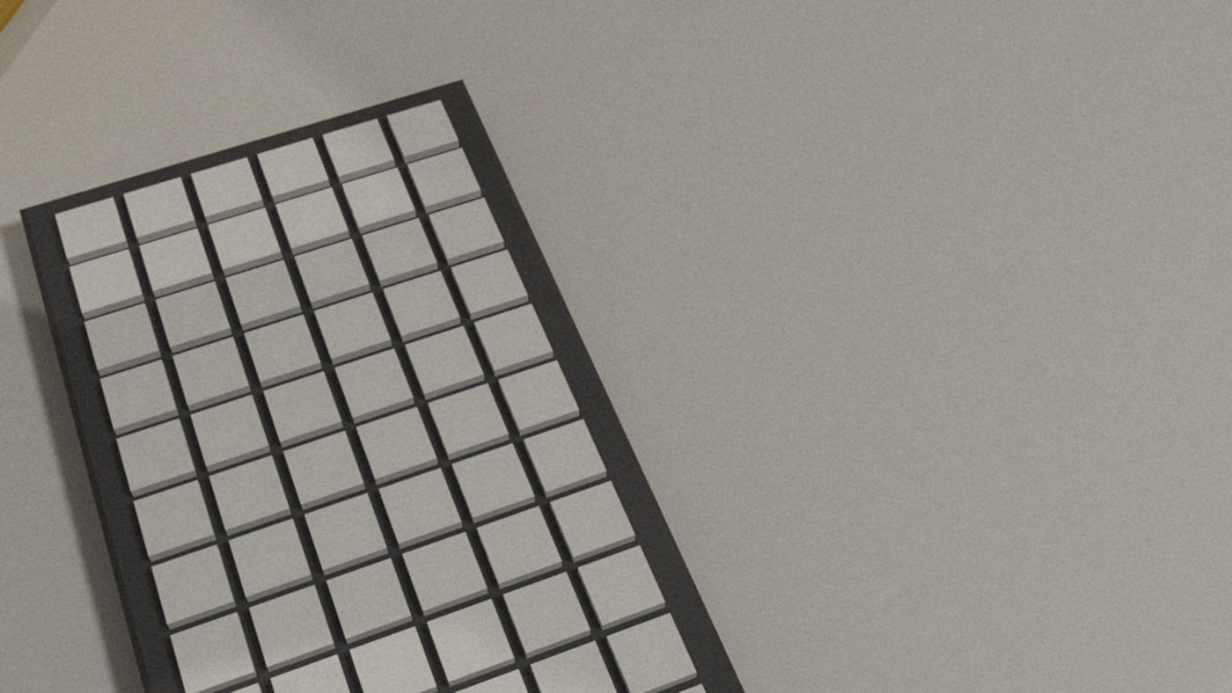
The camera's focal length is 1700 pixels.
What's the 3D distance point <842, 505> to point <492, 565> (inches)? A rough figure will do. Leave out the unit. 4
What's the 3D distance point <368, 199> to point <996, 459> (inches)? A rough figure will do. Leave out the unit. 7
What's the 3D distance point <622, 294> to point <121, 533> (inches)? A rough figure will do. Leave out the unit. 6
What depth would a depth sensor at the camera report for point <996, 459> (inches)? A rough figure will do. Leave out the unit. 17
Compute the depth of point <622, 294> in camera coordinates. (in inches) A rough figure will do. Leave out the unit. 19
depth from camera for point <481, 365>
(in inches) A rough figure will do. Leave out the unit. 17
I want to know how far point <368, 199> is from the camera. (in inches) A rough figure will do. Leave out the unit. 18
